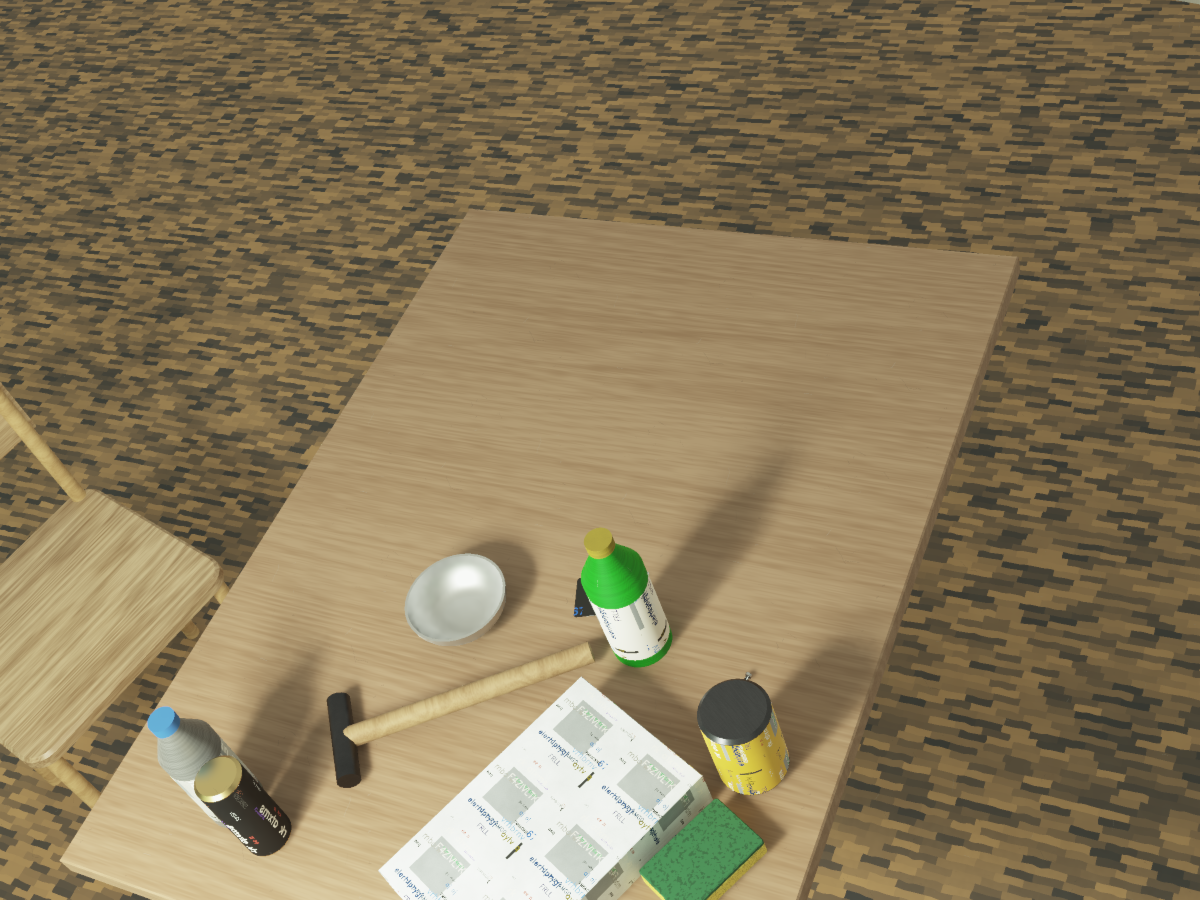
Can you tell me whether the bowl near (456, 600) or the box near (556, 812) is closer to the camera?
[A] the box
[B] the bowl
=> A
What's the camera's distance to pixel (502, 490)?
[A] 1.3 m
[B] 1.9 m
=> B
Give me the range from the camera to the can near (743, 736).
[A] 2.4 m
[B] 3.9 m
[C] 1.5 m
=> C
